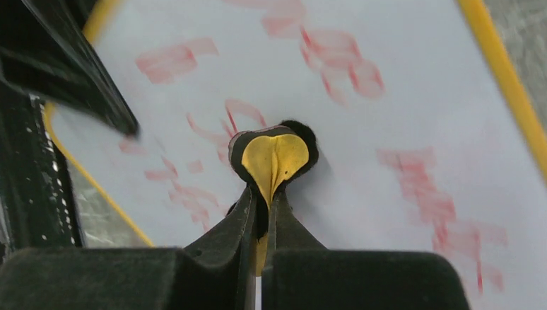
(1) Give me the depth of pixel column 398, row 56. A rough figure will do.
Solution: 11 cm
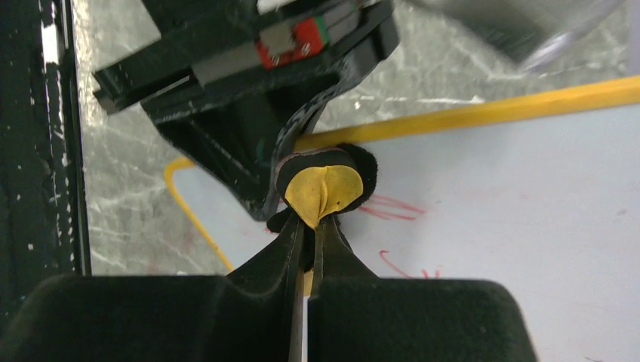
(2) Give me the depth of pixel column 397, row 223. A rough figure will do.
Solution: 15 cm
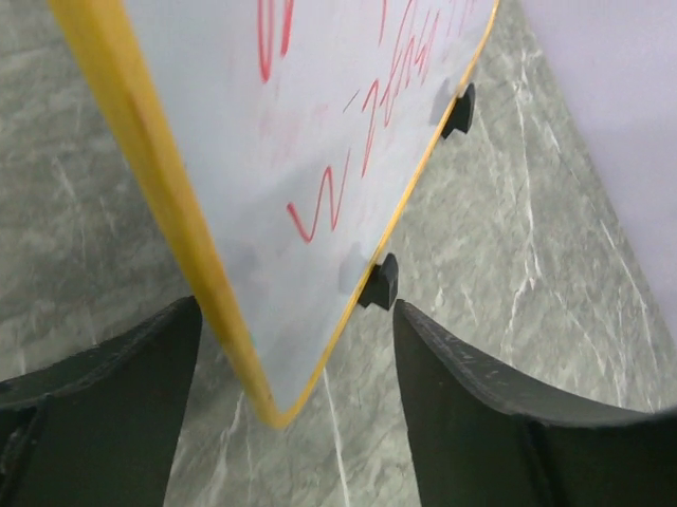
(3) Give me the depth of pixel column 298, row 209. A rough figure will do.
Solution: 12 cm
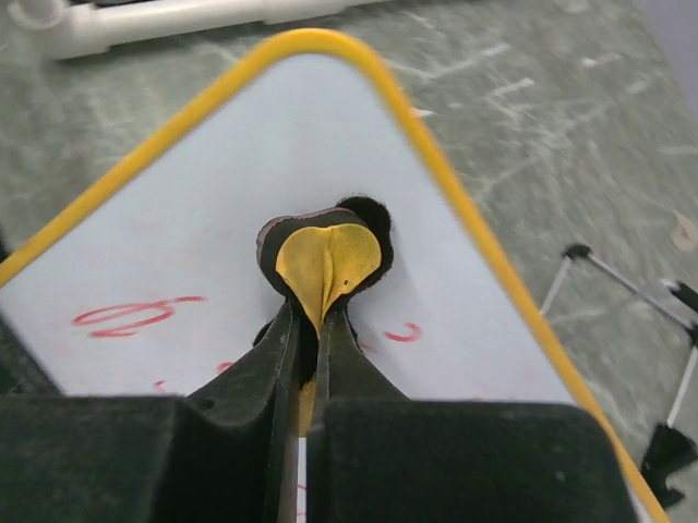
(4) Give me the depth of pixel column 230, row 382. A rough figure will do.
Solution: 9 cm
